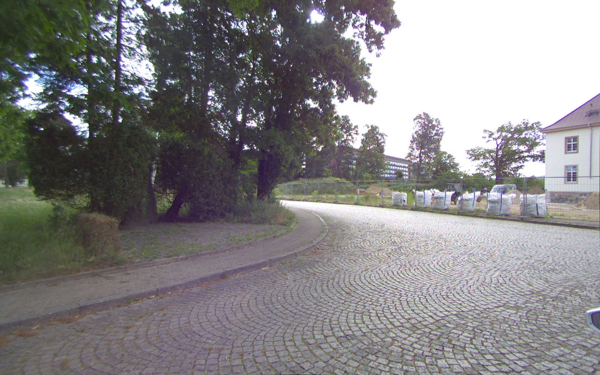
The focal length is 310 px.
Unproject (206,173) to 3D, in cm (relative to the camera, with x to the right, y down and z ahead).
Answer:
(-371, -61, 1192)

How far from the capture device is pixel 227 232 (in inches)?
368

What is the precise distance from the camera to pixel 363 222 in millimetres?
13488

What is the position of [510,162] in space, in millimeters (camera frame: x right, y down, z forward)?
(52881, -6768, 78106)

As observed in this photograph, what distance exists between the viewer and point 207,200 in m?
12.3

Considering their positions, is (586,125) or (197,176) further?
(586,125)

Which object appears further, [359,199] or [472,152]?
[472,152]

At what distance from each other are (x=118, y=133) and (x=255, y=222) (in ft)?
18.0

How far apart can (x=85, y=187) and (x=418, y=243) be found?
9757mm

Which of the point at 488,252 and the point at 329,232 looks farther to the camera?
the point at 329,232

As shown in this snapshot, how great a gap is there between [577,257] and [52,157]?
44.8ft

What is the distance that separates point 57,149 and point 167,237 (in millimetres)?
4132

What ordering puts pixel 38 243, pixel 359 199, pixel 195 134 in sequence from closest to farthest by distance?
1. pixel 38 243
2. pixel 195 134
3. pixel 359 199

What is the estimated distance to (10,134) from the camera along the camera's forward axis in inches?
1076

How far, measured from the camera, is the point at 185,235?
8.70 metres

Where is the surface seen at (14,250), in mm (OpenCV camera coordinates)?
(-5157, 1040, 5519)

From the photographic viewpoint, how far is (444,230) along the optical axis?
35.2 ft

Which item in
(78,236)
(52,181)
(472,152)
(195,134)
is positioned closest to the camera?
(78,236)

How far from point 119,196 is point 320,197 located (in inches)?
978

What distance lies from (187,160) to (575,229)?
47.0 ft

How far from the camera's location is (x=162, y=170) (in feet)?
40.8

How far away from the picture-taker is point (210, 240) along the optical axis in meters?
8.04

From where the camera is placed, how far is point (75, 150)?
8726mm
